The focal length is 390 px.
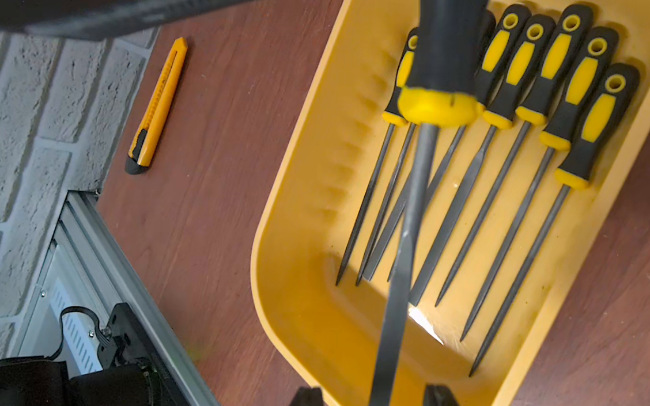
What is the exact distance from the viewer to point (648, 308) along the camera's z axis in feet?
0.553

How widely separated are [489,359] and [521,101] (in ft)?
0.455

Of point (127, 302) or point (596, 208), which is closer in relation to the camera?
point (596, 208)

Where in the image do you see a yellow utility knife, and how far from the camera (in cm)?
[157,103], 45.5 cm

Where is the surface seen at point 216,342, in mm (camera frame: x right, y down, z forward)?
(-95, 118, 374)

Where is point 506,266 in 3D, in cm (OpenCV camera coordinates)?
(10.5, 3.4, 21.1)

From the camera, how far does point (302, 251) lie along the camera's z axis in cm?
27.6

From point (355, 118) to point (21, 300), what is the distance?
61.9 centimetres

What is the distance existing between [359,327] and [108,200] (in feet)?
1.343

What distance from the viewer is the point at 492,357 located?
8.36 inches

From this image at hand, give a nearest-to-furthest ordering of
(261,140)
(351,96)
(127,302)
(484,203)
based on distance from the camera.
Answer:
(484,203), (351,96), (261,140), (127,302)

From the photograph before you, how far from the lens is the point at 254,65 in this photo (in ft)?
1.229

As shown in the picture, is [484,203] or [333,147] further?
[333,147]

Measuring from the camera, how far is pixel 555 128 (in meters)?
0.187

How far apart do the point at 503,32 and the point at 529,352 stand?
0.530ft

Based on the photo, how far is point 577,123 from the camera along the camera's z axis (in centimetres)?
18.4

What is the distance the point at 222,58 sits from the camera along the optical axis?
409mm

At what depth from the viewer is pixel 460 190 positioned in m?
0.228
